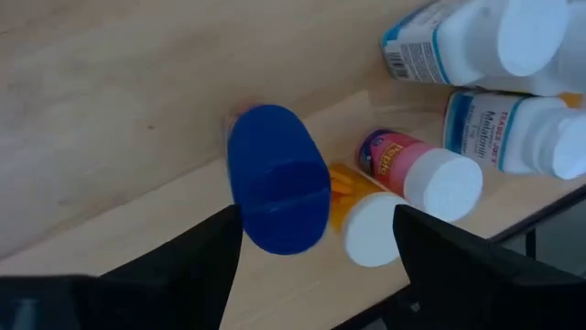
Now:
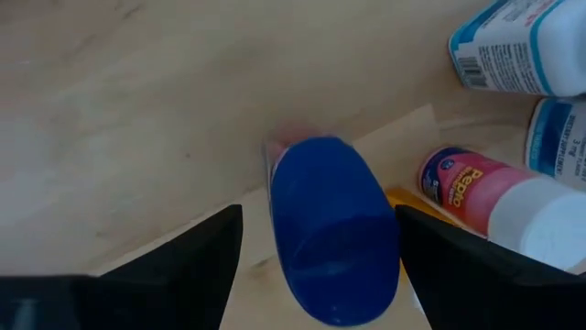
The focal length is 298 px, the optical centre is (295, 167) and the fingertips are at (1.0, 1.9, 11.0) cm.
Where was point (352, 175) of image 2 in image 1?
[293, 135]
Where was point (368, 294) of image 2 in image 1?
[302, 227]
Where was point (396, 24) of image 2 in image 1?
[338, 21]
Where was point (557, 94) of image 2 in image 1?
[454, 84]
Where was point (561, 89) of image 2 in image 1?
[456, 80]
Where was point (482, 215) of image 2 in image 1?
[400, 180]
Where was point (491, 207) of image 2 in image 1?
[406, 173]
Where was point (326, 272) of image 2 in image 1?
[269, 210]
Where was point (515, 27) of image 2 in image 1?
[423, 29]
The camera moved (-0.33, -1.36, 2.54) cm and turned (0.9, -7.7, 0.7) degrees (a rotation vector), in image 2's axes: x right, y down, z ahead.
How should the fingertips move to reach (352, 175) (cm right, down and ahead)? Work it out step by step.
Match in image 1: (293, 135)
Lens distortion: small
Without the rotation = (293, 135) rotated by (-0.9, 7.7, -0.7) degrees = (333, 139)
Disparity in y = 139 - 175 = -36 px
Pixels from centre = 139 - 167 = -28 px
Depth = (focal length × move down - pixels from centre × move ahead) / disparity = (298 × (-1.36) - (-28) × 2.54) / (-36) = (-405.28 - (-71.12)) / (-36) = -334.16 / (-36) = 9.3 cm
Right of the camera = (x - centre x) × depth / focal length = (352 - 295) × 9.3 / 298 = 1.8 cm
Down from the camera = (y - centre y) × depth / focal length = (175 - 167) × 9.3 / 298 = 0.2 cm
Offset = (right, down, depth) - fingertips = (1.8, 0.2, 9.3) - (1.0, 1.9, 11.0) = (0.8, -1.7, -1.7) cm
Is that point where the fingertips would close? no
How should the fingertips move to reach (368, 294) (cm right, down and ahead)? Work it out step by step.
Match in image 1: (302, 227)
Lens distortion: small
Without the rotation = (302, 227) rotated by (-0.9, 7.7, -0.7) degrees = (343, 232)
Disparity in y = 232 - 294 = -62 px
Pixels from centre = 232 - 167 = 65 px
Depth = (focal length × move down - pixels from centre × move ahead) / disparity = (298 × (-1.36) - 65 × 2.54) / (-62) = (-405.28 - 165.1) / (-62) = -570.38 / (-62) = 9.2 cm
Right of the camera = (x - centre x) × depth / focal length = (368 - 295) × 9.2 / 298 = 2.3 cm
Down from the camera = (y - centre y) × depth / focal length = (294 - 167) × 9.2 / 298 = 3.9 cm
Offset = (right, down, depth) - fingertips = (2.3, 3.9, 9.2) - (1.0, 1.9, 11.0) = (1.3, 2.0, -1.8) cm
Is that point where the fingertips would close? maybe
